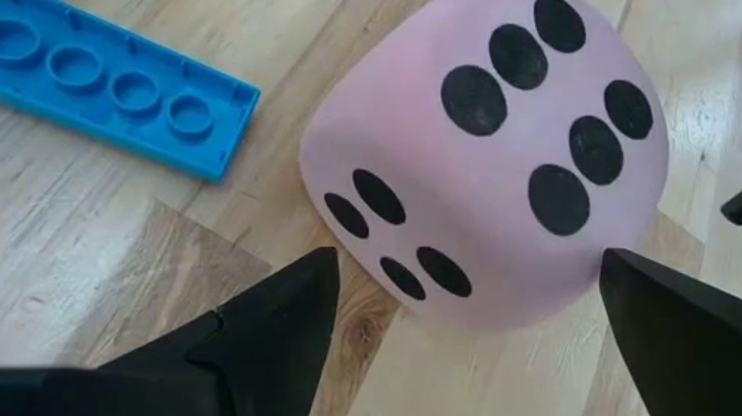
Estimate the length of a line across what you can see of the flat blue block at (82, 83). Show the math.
Physical size ≈ 3.3 cm
Edges: (65, 125), (109, 24)
Apparent size = sqrt((109 - 65)^2 + (125 - 24)^2) = 110 px
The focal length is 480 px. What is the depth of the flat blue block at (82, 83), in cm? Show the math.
Distance from the camera = focal length * physical size / apparent size = 480 * 3.3 / 110 = 14.4 cm
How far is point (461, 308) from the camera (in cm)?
13.3
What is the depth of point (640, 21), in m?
0.28
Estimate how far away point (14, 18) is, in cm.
13.1
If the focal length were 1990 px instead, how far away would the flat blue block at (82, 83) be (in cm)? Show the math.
Distance from the camera = focal length * physical size / apparent size = 1990 * 3.3 / 110 = 59.7 cm
